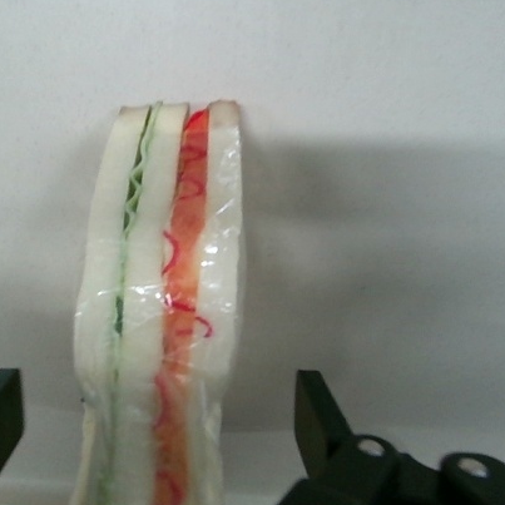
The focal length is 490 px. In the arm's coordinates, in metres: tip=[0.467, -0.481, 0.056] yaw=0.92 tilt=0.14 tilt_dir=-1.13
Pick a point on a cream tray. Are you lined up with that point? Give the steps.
Cream tray: at (421, 104)
Going straight down, the gripper lands at: (162, 378)
Offset right in the picture ≈ 0.093 m
Offset up in the picture ≈ 0.087 m
Picture right, in the arm's axes = (cos(yaw), sin(yaw)) = (cos(0.92), sin(0.92)) = (0.606, 0.796)
Picture up, in the arm's axes = (-sin(yaw), cos(yaw)) = (-0.796, 0.606)
Move = offset right × picture right + offset up × picture up = 0.093 × (0.606, 0.796) + 0.087 × (-0.796, 0.606) = (-0.013, 0.127) m
Goal = tip + move = (0.467, -0.481) + (-0.013, 0.127) = (0.454, -0.354) m
Distance to move = √((-0.013)² + 0.127²) = 0.128 m
Lined up (within 0.02 m)? 0.128 ≥ 0.02, so no
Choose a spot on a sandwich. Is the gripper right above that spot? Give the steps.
Sandwich: at (164, 267)
Going straight down, the gripper lands at: (162, 378)
Offset right in the picture ≈ 0.004 m
Offset up in the picture ≈ 0.047 m
Picture right, in the arm's axes = (cos(yaw), sin(yaw)) = (cos(0.92), sin(0.92)) = (0.606, 0.796)
Picture up, in the arm's axes = (-sin(yaw), cos(yaw)) = (-0.796, 0.606)
Move = offset right × picture right + offset up × picture up = 0.004 × (0.606, 0.796) + 0.047 × (-0.796, 0.606) = (-0.035, 0.032) m
Goal = tip + move = (0.467, -0.481) + (-0.035, 0.032) = (0.432, -0.449) m
Distance to move = √((-0.035)² + 0.032²) = 0.047 m
Lined up (within 0.02 m)? 0.047 ≥ 0.02, so no
